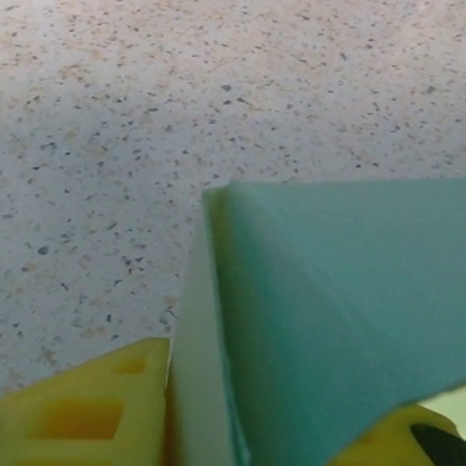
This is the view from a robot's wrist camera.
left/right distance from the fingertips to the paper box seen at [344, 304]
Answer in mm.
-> Right 18 mm.
